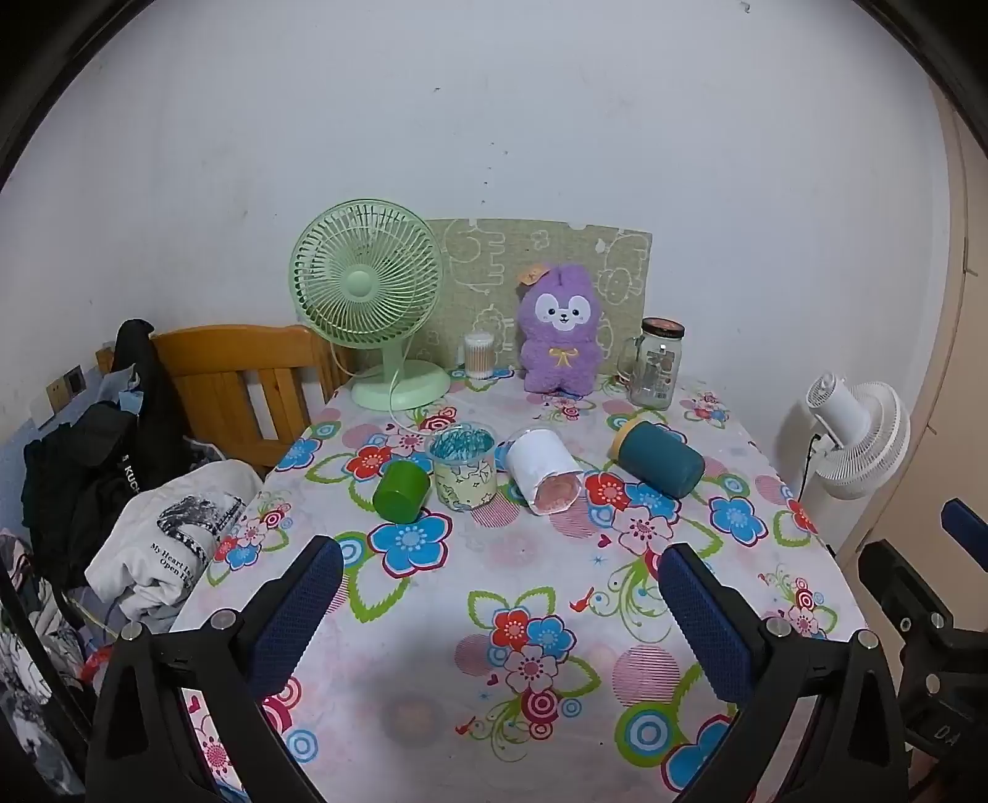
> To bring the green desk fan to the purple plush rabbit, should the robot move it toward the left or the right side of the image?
right
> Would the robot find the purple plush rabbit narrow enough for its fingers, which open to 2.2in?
no
